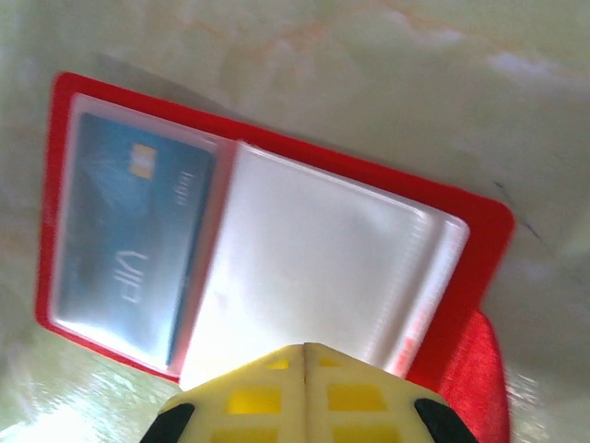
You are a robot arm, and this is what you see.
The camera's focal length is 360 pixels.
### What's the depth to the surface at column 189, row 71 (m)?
Somewhere near 0.129 m.

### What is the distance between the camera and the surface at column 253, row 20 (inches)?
4.6 in or so.

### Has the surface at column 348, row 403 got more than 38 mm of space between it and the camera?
Yes.

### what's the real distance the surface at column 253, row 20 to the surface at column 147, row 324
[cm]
It comes to 11.5 cm.

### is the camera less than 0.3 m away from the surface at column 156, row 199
Yes.

